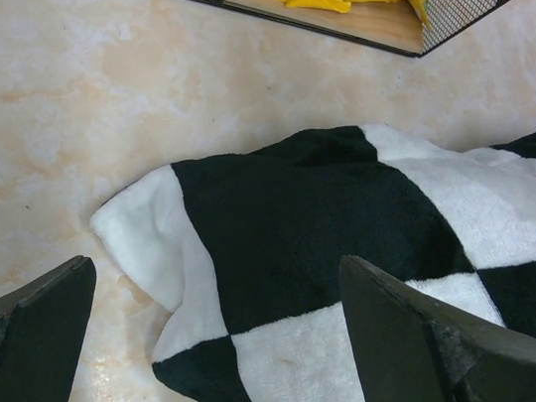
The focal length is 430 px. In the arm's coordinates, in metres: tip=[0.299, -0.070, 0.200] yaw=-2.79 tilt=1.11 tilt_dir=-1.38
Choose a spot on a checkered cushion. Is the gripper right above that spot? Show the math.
Checkered cushion: at (494, 224)
Spot straight below the gripper: (141, 288)
Gap right in the image: about 0.190 m
Gap up in the image: about 0.036 m
Image right, in the arm's axes = (cos(yaw), sin(yaw)) = (cos(-2.79), sin(-2.79)) = (-0.939, -0.344)
Image up, in the arm's axes = (-sin(yaw), cos(yaw)) = (0.344, -0.939)
Move = gap right * image right + gap up * image up = 0.190 * (-0.939, -0.344) + 0.036 * (0.344, -0.939) = (-0.166, -0.099) m
New position = tip + move = (0.299, -0.070) + (-0.166, -0.099) = (0.133, -0.169) m
Length of the move = sqrt((-0.166)^2 + (-0.099)^2) = 0.193 m
Lined up (within 0.02 m)? 0.193 >= 0.02, so no
